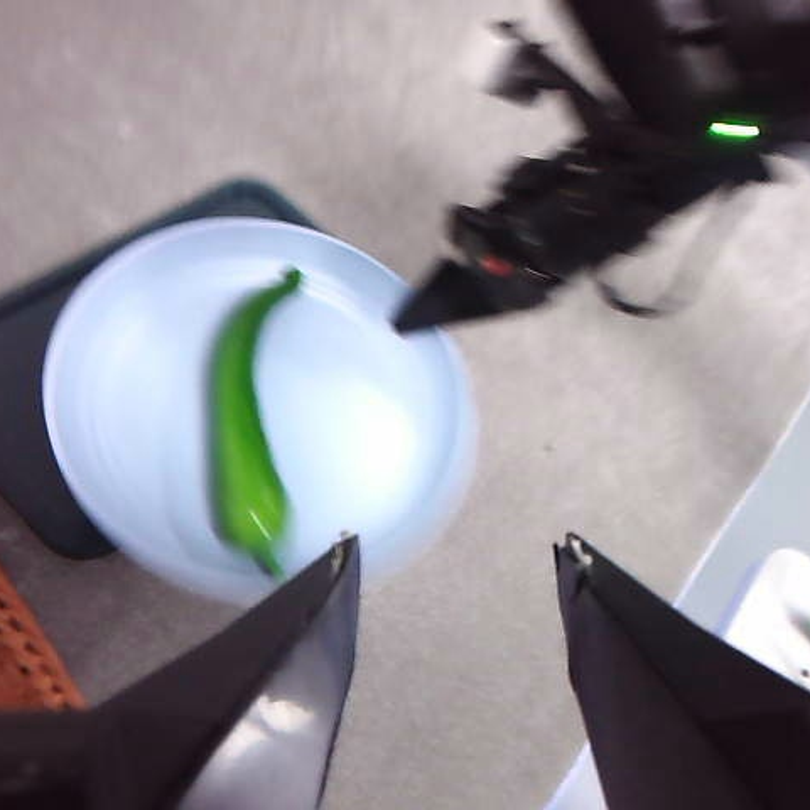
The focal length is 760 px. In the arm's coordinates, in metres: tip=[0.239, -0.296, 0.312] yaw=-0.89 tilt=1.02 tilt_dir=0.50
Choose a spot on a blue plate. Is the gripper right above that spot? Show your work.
Blue plate: at (130, 361)
Where the gripper would land: below the picture
Error right in the picture ~ -0.100 m
Error up in the picture ~ 0.158 m
Picture right, in the arm's axes = (cos(yaw), sin(yaw)) = (cos(-0.89), sin(-0.89)) = (0.629, -0.777)
Picture up, in the arm's axes = (-sin(yaw), cos(yaw)) = (0.777, 0.629)
Move = error right * picture right + error up * picture up = -0.100 * (0.629, -0.777) + 0.158 * (0.777, 0.629) = (0.060, 0.177) m
Goal = tip + move = (0.239, -0.296) + (0.060, 0.177) = (0.299, -0.119) m
Length of the move = sqrt(0.060**2 + 0.177**2) = 0.187 m
Lined up (within 0.02 m)? 0.187 >= 0.02, so no
